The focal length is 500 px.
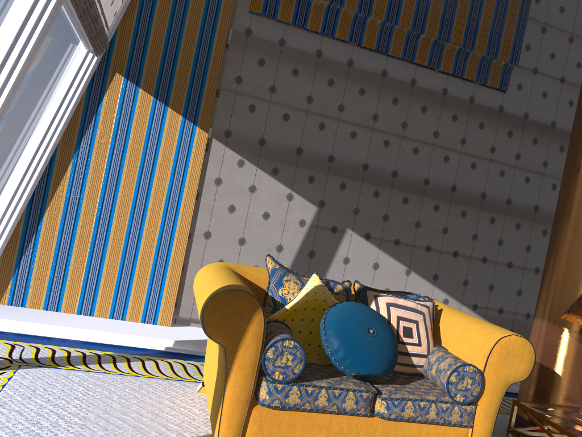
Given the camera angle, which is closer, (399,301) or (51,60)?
(399,301)

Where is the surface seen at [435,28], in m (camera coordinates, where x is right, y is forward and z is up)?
(1.25, 4.70, 1.82)

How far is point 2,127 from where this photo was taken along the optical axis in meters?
22.4

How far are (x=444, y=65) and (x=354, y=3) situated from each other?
107cm

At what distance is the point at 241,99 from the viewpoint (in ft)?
14.5

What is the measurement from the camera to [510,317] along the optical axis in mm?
5291

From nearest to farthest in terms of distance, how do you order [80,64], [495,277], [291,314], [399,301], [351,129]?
[291,314] → [399,301] → [80,64] → [351,129] → [495,277]

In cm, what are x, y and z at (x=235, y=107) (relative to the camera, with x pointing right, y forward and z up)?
(-58, 440, 102)

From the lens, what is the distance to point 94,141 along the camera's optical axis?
13.4 ft

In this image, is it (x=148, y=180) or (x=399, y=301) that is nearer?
(x=399, y=301)

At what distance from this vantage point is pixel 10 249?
3.96 metres

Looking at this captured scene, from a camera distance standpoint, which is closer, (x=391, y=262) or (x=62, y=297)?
(x=62, y=297)

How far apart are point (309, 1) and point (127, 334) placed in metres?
3.18

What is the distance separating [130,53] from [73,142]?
0.86 meters

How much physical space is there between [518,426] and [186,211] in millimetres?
3025

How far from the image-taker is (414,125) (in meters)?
4.87

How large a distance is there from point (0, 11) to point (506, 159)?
79.4 feet

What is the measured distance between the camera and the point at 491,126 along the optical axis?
16.7ft

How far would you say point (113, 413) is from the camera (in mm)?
2652

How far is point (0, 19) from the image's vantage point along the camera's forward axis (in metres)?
22.0

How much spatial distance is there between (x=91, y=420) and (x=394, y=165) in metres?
3.39

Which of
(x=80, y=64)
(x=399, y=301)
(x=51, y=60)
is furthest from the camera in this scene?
(x=51, y=60)

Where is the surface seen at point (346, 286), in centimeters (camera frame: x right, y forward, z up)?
(28, 312, -39)
